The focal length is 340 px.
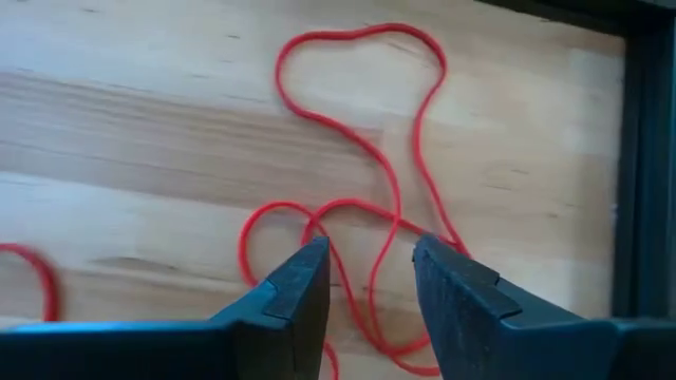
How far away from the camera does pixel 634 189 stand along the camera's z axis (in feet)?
0.44

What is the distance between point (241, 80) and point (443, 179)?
0.08m

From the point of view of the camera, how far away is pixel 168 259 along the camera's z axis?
112 millimetres

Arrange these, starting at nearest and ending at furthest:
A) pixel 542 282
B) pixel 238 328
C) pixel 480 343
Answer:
pixel 238 328 → pixel 480 343 → pixel 542 282

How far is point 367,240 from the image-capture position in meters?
0.12

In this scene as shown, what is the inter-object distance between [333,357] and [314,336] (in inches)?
1.88

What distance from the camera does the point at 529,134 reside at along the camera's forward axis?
0.14m

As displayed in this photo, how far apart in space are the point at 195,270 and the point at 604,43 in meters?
0.18

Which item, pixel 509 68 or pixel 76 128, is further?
pixel 509 68

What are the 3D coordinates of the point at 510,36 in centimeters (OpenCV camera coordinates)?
(6.7, -6.2, 13.7)

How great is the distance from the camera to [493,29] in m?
0.14

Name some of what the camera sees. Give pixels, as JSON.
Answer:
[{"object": "red rubber band", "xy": [396, 217]}]

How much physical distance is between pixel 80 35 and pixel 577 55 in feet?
0.61

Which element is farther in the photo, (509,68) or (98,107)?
(509,68)

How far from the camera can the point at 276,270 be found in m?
0.08

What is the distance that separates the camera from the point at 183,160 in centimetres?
11.5

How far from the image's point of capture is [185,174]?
11.5cm

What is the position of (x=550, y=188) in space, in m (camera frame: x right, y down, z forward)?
(0.081, -0.001, 0.134)
